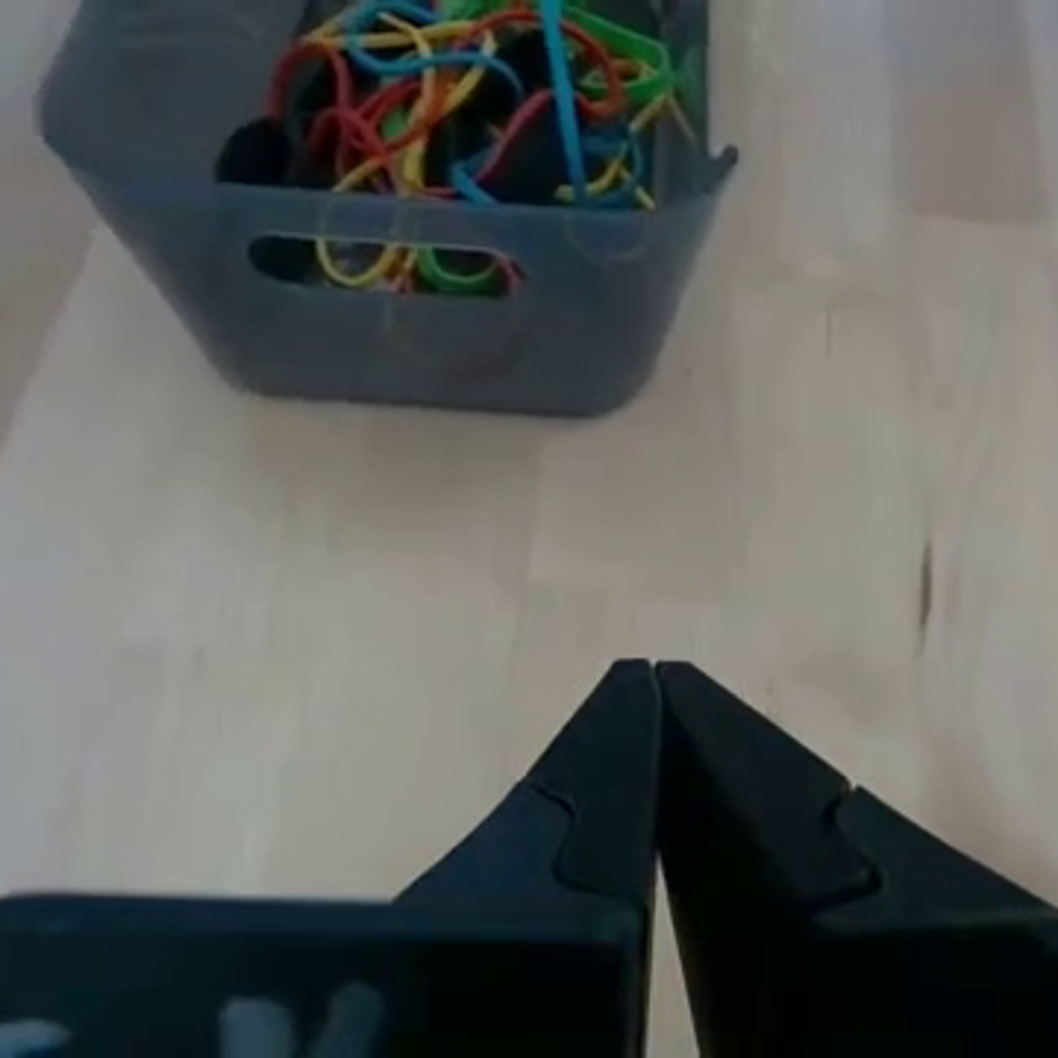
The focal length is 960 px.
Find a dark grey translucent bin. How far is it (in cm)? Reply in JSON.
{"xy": [542, 351], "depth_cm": 21.9}
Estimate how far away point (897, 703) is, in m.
0.219
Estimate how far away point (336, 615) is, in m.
0.226
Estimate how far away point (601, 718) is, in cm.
8.8
